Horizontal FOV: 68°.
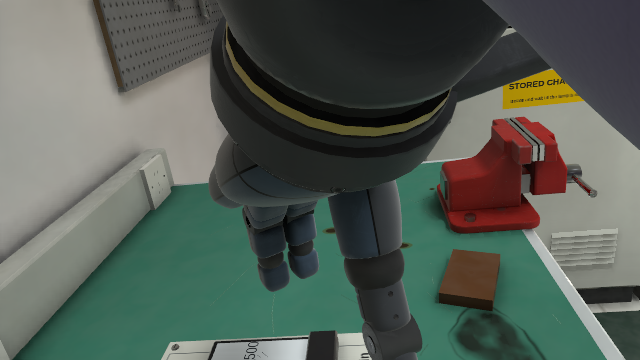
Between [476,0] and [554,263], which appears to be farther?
[554,263]

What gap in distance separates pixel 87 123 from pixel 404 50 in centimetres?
88.1

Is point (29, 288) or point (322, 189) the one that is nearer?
point (322, 189)

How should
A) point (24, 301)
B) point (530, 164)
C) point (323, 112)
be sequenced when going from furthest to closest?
1. point (530, 164)
2. point (24, 301)
3. point (323, 112)

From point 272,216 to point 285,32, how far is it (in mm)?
160

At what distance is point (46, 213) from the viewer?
2.382 ft

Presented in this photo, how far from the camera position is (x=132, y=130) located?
100.9 cm

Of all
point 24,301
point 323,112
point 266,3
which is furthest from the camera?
point 24,301

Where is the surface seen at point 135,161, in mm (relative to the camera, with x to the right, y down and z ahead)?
(-372, -37, 949)

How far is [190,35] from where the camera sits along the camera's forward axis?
52.56 inches

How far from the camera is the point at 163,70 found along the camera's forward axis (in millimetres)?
1138

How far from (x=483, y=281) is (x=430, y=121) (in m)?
0.499

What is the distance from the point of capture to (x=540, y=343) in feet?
1.575

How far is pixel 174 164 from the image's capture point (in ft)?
3.951

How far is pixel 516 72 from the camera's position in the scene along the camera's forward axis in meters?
0.125

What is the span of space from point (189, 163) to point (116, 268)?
1.962 ft

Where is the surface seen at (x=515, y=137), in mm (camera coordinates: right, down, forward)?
(286, -62, 687)

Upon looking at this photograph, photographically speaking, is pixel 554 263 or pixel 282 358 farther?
pixel 554 263

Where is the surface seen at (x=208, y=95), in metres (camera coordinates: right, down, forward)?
(-0.357, -0.270, 1.505)

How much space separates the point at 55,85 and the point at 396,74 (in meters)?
0.828

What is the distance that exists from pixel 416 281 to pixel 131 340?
35.9 centimetres

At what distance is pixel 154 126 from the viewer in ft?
3.650

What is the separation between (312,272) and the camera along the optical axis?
0.888 feet
